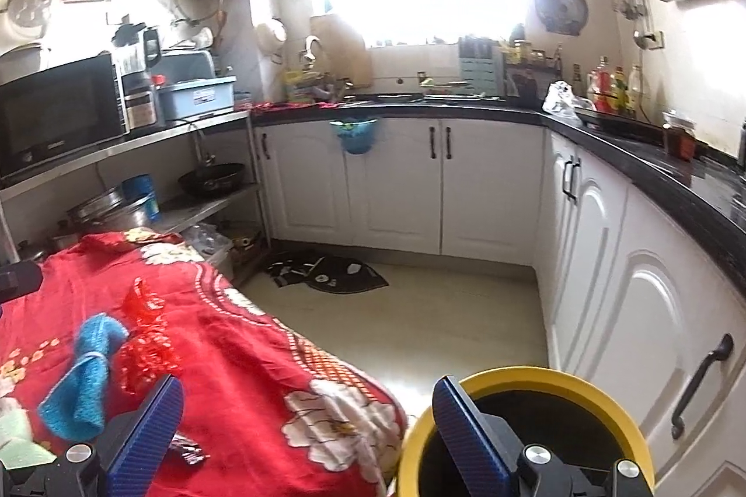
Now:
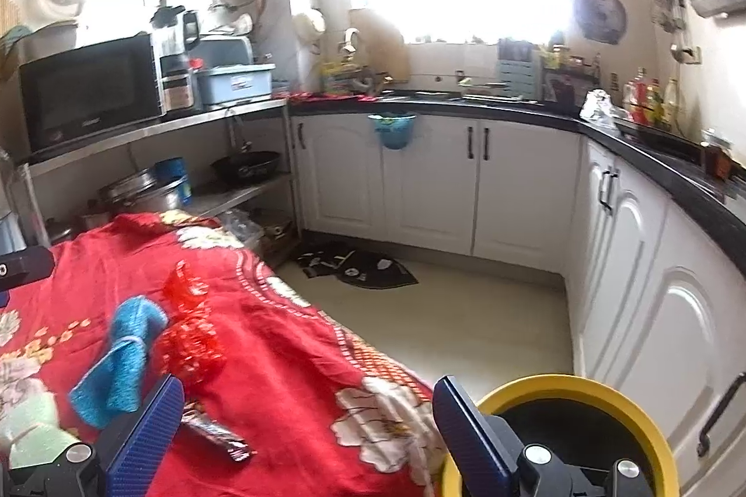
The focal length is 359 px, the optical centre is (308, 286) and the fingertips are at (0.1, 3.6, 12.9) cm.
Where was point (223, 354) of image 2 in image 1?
[179, 365]
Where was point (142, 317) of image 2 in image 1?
[103, 333]
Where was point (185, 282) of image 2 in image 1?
[142, 297]
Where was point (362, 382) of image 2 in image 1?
[310, 385]
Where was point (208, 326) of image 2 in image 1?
[163, 339]
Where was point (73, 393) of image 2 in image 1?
[41, 408]
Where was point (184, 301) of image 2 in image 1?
[142, 316]
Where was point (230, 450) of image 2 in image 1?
[185, 454]
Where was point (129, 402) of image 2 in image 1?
[93, 414]
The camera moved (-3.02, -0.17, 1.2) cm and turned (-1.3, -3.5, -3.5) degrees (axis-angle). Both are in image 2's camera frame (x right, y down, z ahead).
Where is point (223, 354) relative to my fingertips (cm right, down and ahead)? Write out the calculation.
Match in image 1: (179, 365)
Lens distortion: too large to triangulate
Depth by eye ≈ 32.9 cm
Right of the camera ≈ -8.1 cm
Down from the camera ≈ 6.5 cm
From the fingertips = (right, down, depth) − fingertips = (-8.1, 6.5, 32.9) − (0.1, 3.6, 12.9) = (-8.2, 2.9, 20.0) cm
If I closed now, would that point be between the fingertips? no
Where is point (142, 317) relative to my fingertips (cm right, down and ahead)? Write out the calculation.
Match in image 1: (103, 333)
Lens distortion: too large to triangulate
Depth by eye ≈ 33.6 cm
Right of the camera ≈ -16.8 cm
Down from the camera ≈ 3.2 cm
From the fingertips = (right, down, depth) − fingertips = (-16.8, 3.2, 33.6) − (0.1, 3.6, 12.9) = (-16.9, -0.4, 20.7) cm
If I closed now, would that point be between the fingertips? no
